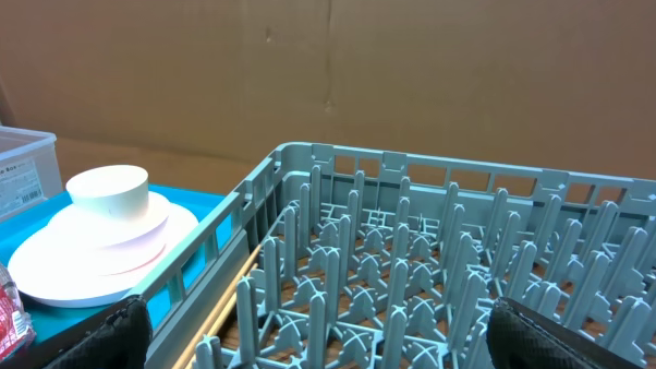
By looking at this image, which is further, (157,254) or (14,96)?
(14,96)

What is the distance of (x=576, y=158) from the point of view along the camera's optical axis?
52.8 centimetres

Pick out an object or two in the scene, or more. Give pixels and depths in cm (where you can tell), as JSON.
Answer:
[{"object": "grey dishwasher rack", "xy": [429, 262], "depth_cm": 40.0}, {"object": "thin pale wooden stick", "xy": [233, 301]}, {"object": "small white cup", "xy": [109, 191], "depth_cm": 34.0}, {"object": "pale pink plate", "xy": [70, 280], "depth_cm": 34.2}]

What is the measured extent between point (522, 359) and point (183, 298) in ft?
0.78

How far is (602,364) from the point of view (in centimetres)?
6.2

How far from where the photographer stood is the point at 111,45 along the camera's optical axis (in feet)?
2.17

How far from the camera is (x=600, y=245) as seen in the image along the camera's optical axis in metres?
0.37

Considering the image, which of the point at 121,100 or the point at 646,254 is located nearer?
the point at 646,254

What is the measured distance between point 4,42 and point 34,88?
4.08 inches

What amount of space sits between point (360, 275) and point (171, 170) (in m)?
0.43

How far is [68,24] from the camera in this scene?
0.67 meters

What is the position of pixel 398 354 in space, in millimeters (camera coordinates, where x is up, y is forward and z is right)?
(-118, 246, 49)

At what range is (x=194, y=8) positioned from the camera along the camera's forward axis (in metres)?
0.58

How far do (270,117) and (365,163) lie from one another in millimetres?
233

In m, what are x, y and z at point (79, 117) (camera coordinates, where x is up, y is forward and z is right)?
(0.149, 0.762, -0.553)

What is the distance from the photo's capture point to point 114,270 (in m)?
0.35

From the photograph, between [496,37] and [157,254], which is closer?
[157,254]

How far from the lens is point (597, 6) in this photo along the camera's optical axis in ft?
1.47
